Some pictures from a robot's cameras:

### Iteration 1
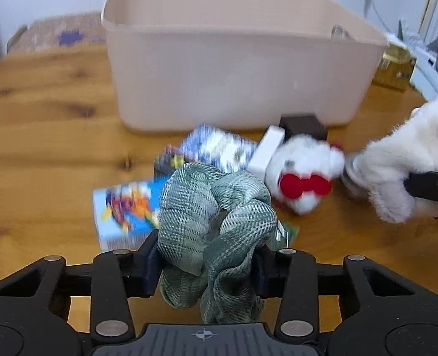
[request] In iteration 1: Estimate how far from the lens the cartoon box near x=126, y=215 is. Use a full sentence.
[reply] The cartoon box near x=126, y=215 appears at a camera distance of 8.6 inches.

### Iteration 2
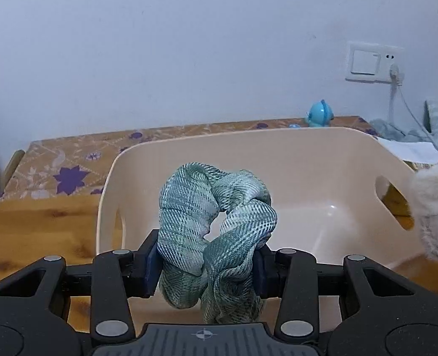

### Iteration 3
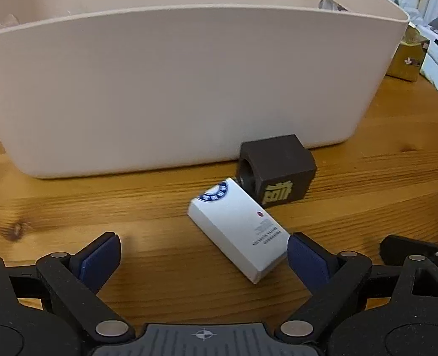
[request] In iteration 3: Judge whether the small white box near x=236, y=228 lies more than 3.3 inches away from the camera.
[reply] yes

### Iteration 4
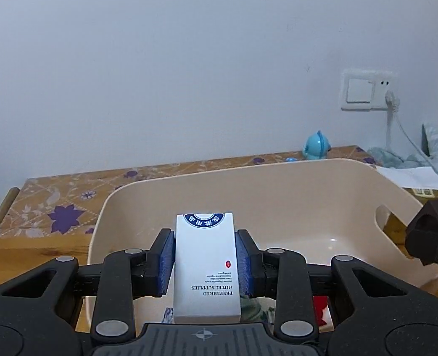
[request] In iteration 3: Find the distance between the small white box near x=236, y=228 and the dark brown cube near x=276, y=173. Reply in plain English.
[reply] Straight-line distance, the small white box near x=236, y=228 to the dark brown cube near x=276, y=173: 1.6 inches.
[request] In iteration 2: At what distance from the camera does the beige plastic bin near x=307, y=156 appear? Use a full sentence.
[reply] The distance between the lens and the beige plastic bin near x=307, y=156 is 14.8 inches.
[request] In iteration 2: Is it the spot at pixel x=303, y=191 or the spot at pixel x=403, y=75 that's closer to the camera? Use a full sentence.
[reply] For the spot at pixel x=303, y=191 versus the spot at pixel x=403, y=75, closer to the camera is the spot at pixel x=303, y=191.
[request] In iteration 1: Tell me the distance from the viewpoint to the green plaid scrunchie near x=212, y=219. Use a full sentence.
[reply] The camera sees the green plaid scrunchie near x=212, y=219 at a depth of 5.2 inches.
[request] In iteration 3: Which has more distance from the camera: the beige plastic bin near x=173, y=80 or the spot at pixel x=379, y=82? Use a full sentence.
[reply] Of the spot at pixel x=379, y=82 and the beige plastic bin near x=173, y=80, the one farther from the camera is the spot at pixel x=379, y=82.
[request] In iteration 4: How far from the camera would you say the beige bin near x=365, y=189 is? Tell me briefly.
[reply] The depth of the beige bin near x=365, y=189 is 13.6 inches.
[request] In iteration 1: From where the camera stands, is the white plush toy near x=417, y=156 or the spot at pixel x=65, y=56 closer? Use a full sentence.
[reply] Of the spot at pixel x=65, y=56 and the white plush toy near x=417, y=156, the one nearer the lens is the white plush toy near x=417, y=156.
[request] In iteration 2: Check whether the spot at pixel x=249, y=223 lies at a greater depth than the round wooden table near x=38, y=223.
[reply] no
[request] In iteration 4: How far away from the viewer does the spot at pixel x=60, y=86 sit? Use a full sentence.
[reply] Looking through the camera, the spot at pixel x=60, y=86 is about 19.8 inches away.
